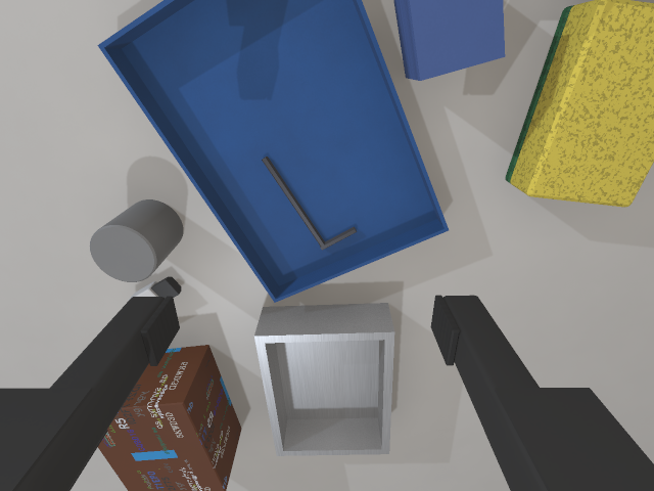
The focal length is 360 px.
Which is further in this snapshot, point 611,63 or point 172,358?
point 172,358

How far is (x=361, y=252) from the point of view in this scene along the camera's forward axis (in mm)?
238

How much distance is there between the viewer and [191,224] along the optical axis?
23.5cm

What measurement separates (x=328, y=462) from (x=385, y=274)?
22.1cm

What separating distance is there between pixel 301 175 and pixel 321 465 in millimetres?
294

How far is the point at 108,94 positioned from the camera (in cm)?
20.0

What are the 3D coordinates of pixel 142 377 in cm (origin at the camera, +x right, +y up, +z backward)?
(-13.5, -9.7, -25.9)

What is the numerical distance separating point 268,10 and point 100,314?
0.790 feet

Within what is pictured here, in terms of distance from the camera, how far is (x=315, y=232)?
0.229 metres

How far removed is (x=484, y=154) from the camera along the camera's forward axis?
0.212 m

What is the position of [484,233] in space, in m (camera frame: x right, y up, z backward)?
(0.104, 0.008, -0.235)

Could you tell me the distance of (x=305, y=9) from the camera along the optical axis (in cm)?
17.8

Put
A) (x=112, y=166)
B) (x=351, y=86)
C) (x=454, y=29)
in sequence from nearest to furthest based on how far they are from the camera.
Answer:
(x=454, y=29)
(x=351, y=86)
(x=112, y=166)

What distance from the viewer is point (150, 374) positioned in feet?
0.856

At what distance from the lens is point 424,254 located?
9.55 inches

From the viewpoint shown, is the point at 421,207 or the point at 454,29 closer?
the point at 454,29

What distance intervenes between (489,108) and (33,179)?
27.9 centimetres

